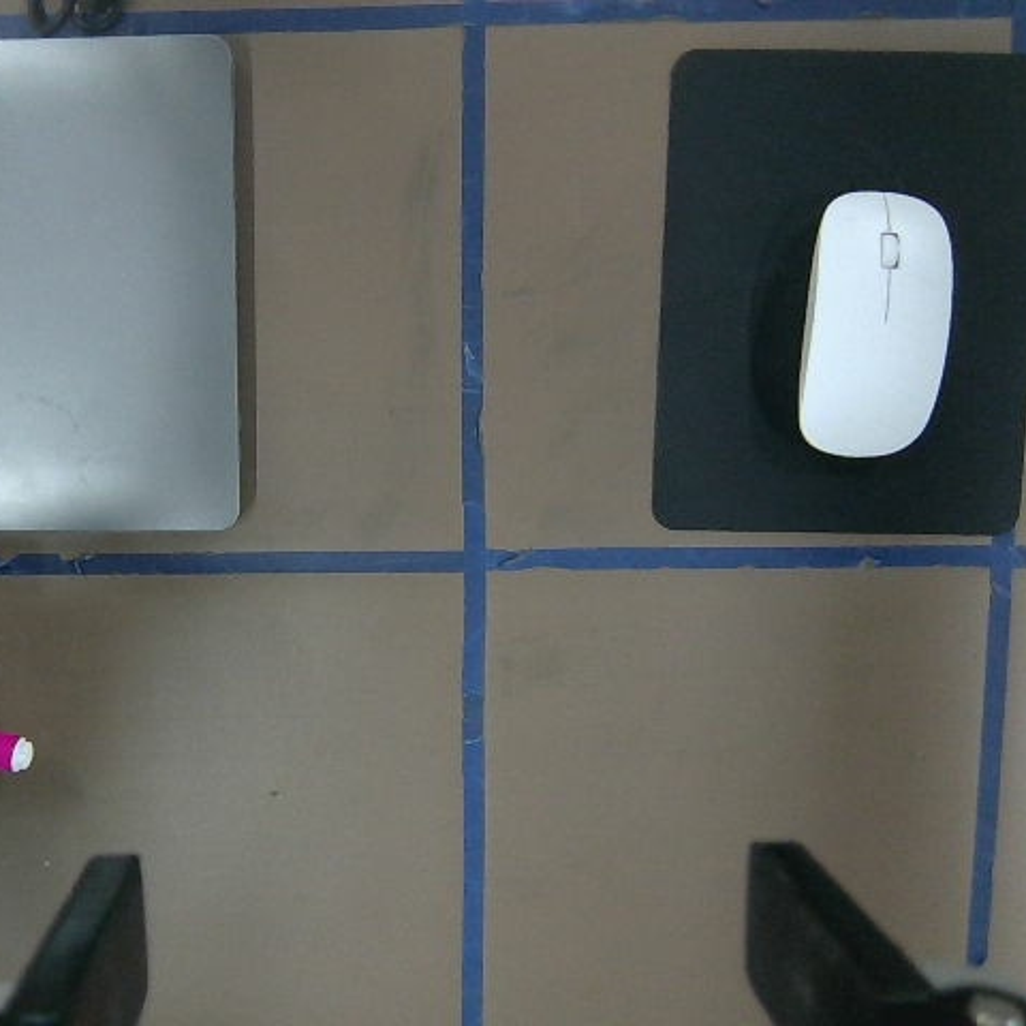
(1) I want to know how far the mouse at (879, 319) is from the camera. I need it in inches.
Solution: 16.2 in
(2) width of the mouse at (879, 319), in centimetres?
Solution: 6.0 cm
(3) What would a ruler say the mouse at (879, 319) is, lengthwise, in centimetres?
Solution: 11.0 cm
